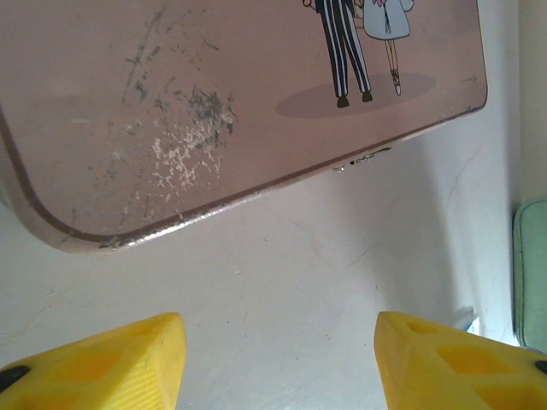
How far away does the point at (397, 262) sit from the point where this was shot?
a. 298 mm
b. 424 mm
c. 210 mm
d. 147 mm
a
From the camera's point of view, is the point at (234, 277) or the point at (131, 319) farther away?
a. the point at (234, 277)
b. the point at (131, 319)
a
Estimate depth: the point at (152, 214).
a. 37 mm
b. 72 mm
b
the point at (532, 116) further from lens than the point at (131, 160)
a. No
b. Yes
b
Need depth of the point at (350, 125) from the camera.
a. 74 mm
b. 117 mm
b
